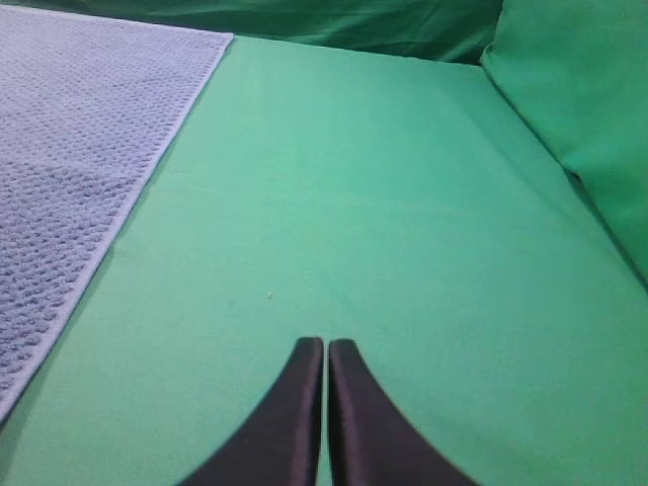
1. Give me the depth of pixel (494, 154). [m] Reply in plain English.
That's 0.479 m.
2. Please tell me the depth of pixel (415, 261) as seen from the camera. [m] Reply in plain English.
Depth: 0.346 m.
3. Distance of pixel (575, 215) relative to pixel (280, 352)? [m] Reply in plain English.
My estimate is 0.280 m.
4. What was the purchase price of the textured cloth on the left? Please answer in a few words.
The photo cannot show its price.
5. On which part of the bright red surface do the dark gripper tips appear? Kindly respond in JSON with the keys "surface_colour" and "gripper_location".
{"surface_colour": "green, not red", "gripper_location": "bottom centre of the image"}
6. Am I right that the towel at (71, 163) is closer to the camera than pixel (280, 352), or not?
no
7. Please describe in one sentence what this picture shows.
The picture shows a mostly empty green surface with a greyish-blue textured cloth along its left side and the two dark tips of a gripper at the bottom edge.
